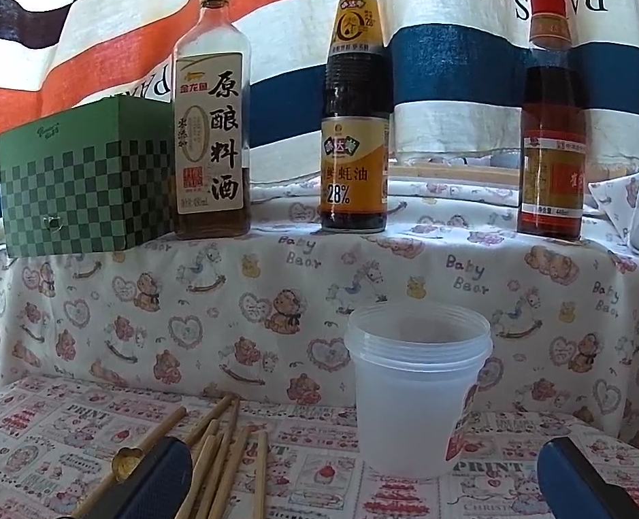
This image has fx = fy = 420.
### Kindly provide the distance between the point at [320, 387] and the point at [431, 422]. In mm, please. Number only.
132

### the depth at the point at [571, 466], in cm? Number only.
7.5

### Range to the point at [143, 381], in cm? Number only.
37.4

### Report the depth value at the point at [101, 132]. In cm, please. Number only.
30.9

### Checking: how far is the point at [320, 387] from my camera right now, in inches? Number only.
13.8

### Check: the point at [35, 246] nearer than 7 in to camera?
Nope

